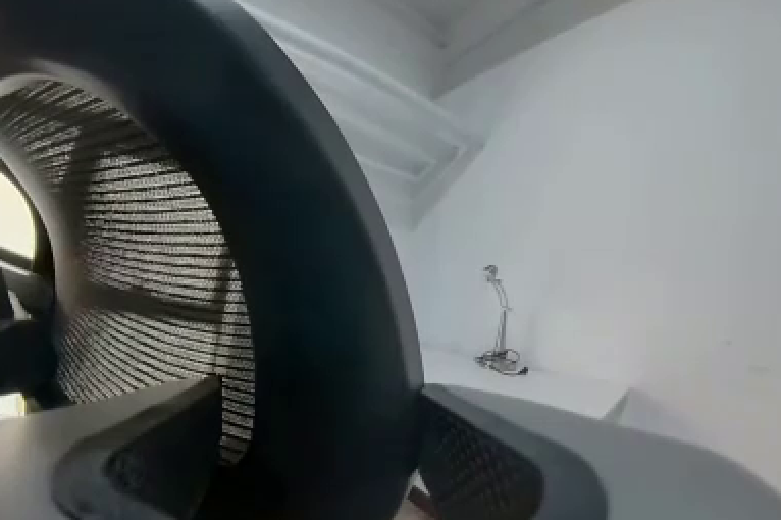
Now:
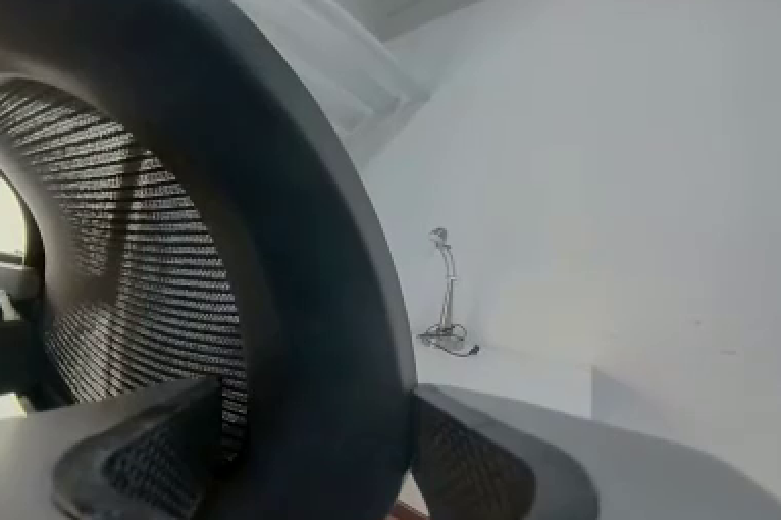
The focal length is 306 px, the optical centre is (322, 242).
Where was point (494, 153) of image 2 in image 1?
[541, 195]
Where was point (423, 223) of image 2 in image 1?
[477, 261]
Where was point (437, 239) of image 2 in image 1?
[488, 275]
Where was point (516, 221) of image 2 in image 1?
[561, 255]
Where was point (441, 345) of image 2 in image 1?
[495, 367]
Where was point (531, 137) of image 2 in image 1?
[572, 179]
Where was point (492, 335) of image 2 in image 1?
[541, 358]
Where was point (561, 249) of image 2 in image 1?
[600, 280]
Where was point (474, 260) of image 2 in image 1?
[525, 291]
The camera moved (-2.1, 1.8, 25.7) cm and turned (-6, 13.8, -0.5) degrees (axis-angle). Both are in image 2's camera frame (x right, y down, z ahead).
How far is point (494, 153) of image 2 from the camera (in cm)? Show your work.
In image 1: (541, 195)
Lens distortion: too large to triangulate
Estimated depth: about 110.9 cm
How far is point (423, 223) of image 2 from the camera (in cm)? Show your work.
In image 1: (477, 261)
Lens distortion: too large to triangulate
Estimated depth: about 130.7 cm
